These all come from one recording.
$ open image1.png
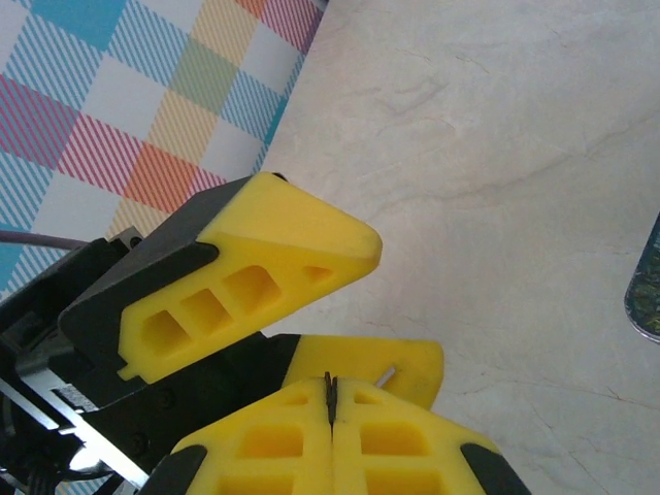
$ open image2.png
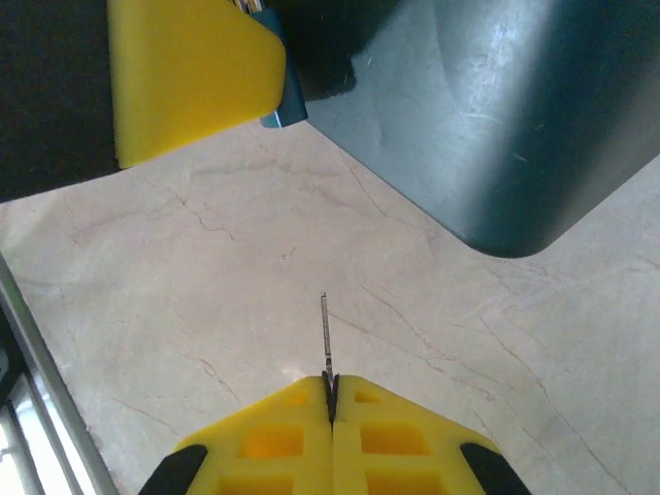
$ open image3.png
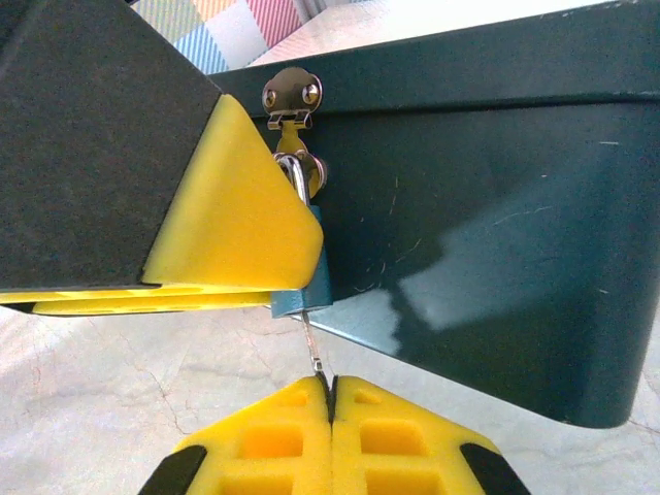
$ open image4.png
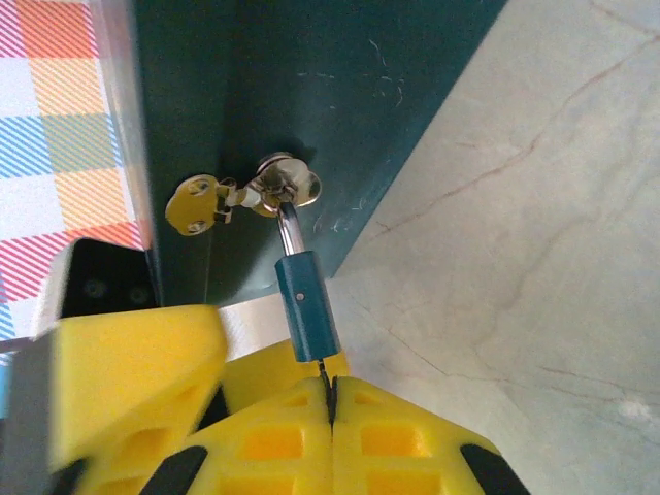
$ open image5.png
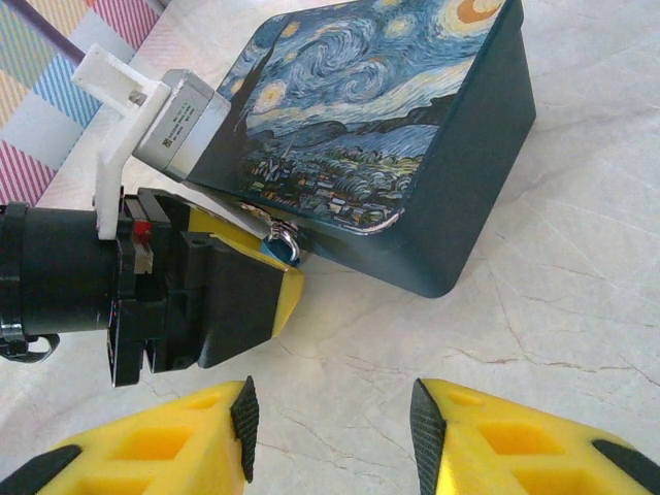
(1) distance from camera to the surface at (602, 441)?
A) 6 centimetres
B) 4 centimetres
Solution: A) 6 centimetres
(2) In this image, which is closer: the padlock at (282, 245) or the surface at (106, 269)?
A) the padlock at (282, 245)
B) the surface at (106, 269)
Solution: B) the surface at (106, 269)
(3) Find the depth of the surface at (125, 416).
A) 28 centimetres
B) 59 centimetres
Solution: A) 28 centimetres
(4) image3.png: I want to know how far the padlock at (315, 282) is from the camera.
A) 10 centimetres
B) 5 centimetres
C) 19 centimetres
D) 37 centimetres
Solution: A) 10 centimetres
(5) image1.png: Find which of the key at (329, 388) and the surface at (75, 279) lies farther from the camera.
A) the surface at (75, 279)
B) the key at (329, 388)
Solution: A) the surface at (75, 279)
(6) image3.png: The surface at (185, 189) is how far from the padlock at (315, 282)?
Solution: 4 centimetres.
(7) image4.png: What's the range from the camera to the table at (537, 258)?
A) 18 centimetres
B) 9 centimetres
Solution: B) 9 centimetres
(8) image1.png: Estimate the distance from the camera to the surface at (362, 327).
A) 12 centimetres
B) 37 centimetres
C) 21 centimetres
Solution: B) 37 centimetres
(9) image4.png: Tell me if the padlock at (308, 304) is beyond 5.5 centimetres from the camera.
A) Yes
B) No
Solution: A) Yes
